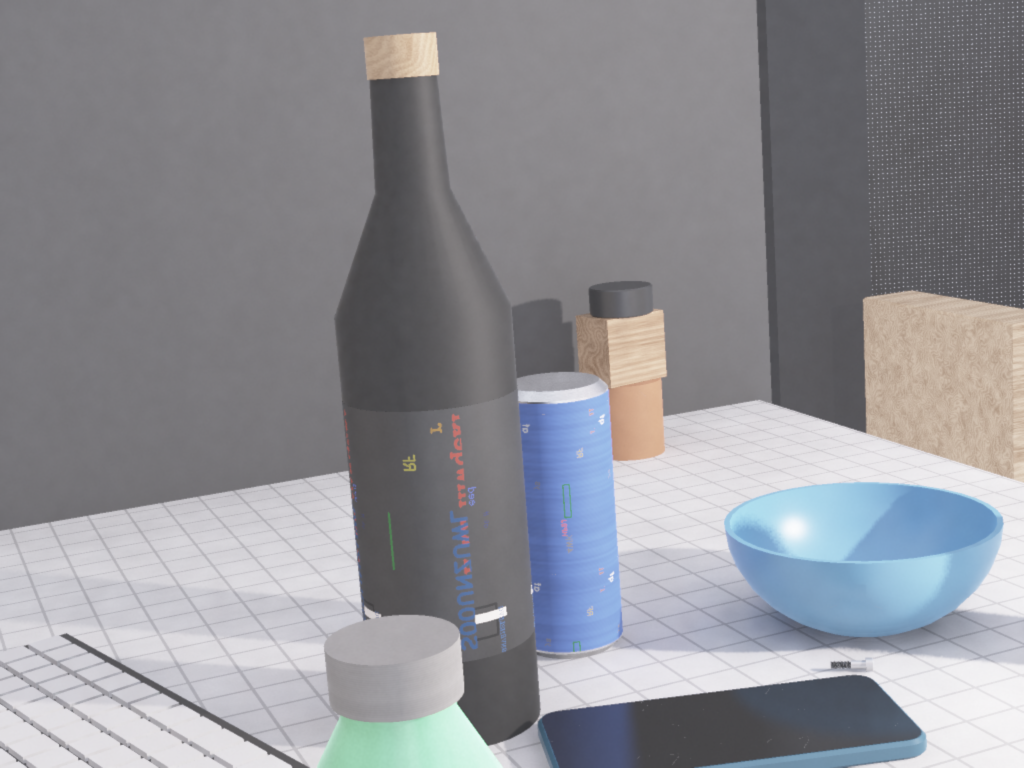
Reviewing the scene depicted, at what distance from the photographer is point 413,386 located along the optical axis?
63.1 centimetres

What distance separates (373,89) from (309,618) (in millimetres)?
325

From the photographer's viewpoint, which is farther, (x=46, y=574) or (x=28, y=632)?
(x=46, y=574)

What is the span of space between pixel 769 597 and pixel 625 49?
1.839ft

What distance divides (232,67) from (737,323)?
455 mm

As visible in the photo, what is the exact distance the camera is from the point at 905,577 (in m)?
0.711

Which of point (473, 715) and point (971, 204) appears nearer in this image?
point (473, 715)

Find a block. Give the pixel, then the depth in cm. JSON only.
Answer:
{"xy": [622, 348], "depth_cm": 110.5}

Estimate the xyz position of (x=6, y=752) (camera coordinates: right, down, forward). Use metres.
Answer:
(-0.214, 0.156, 0.654)

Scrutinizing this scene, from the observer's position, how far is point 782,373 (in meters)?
3.384

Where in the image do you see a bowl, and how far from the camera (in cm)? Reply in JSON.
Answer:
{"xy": [864, 536], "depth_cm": 83.3}

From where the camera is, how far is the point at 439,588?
2.127ft

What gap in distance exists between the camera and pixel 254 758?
63.2 centimetres

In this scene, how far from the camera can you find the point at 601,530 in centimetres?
74.6

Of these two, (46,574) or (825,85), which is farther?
(825,85)

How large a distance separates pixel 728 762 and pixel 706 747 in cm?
1.6

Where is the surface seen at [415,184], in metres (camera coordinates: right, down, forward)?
(-0.040, -0.082, 0.636)

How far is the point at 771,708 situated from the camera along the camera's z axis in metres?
0.663

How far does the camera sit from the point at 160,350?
1.078 metres
